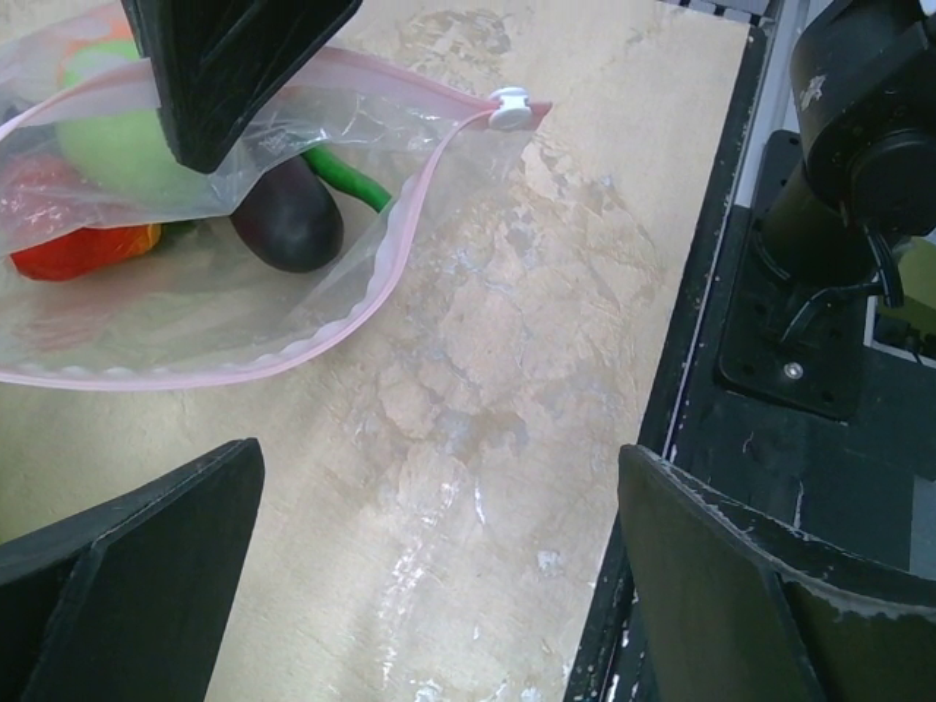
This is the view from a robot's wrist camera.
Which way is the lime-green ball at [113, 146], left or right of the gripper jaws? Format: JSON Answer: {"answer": "left"}
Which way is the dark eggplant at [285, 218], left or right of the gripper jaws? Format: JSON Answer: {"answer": "left"}
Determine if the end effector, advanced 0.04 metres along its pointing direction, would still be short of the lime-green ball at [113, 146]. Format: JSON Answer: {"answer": true}
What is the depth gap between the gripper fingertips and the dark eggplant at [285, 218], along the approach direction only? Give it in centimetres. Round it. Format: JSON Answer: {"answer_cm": 17}
